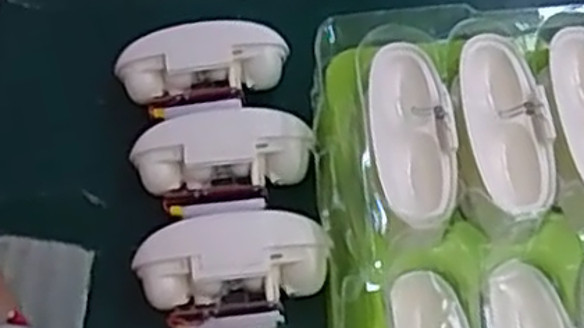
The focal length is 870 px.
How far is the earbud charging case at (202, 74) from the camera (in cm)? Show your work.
Edge pixels: (120, 81), (288, 47)
Real span ≈ 6.8 cm
Span in pixels = √((288 - 120)² + (81 - 47)²) = 171 px
Depth = focal length × real span / span in pixels = 870 × 6.8 / 171 = 34.6 cm
